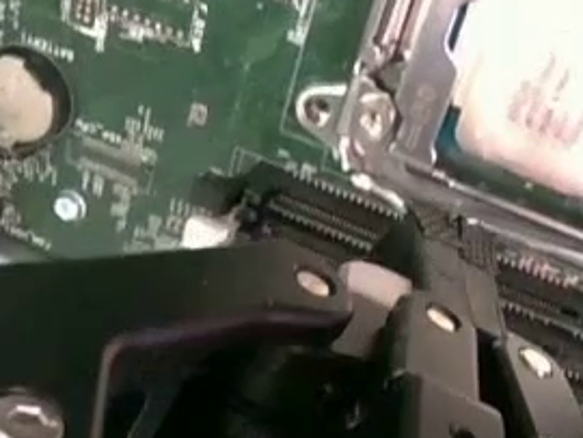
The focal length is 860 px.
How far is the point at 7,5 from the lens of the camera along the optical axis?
7.76 inches

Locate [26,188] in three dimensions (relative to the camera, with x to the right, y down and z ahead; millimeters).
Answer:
(-64, -7, 216)

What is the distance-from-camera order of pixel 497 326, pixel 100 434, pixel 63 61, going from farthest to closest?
pixel 63 61
pixel 497 326
pixel 100 434

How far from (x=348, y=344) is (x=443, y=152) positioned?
0.069 metres

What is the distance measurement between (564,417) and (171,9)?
0.388 feet

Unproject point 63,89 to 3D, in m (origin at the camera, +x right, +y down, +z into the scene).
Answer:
(-0.050, -0.028, 0.199)

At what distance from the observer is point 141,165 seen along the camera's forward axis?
202mm

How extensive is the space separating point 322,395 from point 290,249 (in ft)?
0.066

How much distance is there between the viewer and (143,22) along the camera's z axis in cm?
18.7

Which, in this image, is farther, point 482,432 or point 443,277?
point 443,277

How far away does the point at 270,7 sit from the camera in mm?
176

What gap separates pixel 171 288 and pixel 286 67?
0.304 ft

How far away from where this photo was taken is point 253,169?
0.188 meters

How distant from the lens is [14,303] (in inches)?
3.29

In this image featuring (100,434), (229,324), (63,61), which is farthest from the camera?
(63,61)

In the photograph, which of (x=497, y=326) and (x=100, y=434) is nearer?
(x=100, y=434)

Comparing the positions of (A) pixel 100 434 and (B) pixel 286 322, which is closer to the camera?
(A) pixel 100 434

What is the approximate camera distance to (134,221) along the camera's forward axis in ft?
0.685

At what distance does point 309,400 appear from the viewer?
0.354 feet

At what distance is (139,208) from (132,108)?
0.024 metres

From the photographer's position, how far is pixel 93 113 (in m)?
0.201

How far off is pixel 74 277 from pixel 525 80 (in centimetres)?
9.7

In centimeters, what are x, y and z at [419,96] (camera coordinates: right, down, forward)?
(2.5, -2.3, 16.5)
